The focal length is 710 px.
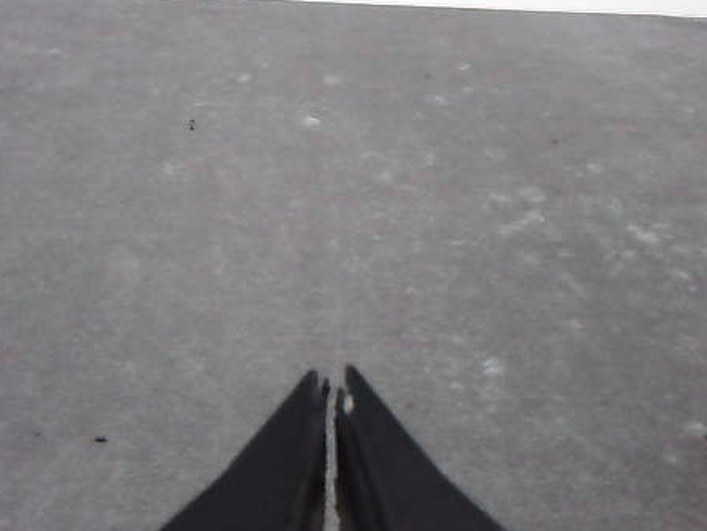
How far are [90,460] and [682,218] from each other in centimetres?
32.9

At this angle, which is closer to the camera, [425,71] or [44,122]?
[44,122]

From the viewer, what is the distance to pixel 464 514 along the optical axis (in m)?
0.083

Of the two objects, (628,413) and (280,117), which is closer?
(628,413)

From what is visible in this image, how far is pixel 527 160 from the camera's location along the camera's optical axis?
17.77 inches

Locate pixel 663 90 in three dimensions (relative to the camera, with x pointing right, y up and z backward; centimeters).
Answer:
(24.2, 13.6, -56.3)

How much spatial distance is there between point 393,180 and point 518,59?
0.249 metres

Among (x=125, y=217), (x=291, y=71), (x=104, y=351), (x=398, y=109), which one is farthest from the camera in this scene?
(x=291, y=71)

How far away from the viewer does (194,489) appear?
241mm

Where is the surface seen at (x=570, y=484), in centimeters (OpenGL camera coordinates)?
(7.4, -7.5, -25.6)

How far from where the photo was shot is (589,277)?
355mm

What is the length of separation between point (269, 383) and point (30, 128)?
263 millimetres

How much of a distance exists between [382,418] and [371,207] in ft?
0.949

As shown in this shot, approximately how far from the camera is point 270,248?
354mm

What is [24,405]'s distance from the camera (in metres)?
0.263

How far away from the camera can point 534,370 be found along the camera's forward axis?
29.9 centimetres

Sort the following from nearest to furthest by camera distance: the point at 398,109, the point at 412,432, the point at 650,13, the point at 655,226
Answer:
the point at 412,432, the point at 655,226, the point at 398,109, the point at 650,13

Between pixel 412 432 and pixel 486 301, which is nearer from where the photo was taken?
pixel 412 432

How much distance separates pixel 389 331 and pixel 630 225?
169mm

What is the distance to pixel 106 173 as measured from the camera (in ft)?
1.317

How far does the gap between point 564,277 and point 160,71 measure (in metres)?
0.337

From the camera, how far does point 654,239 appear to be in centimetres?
38.7

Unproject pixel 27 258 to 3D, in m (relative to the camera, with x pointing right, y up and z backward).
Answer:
(-0.153, 0.003, -0.333)
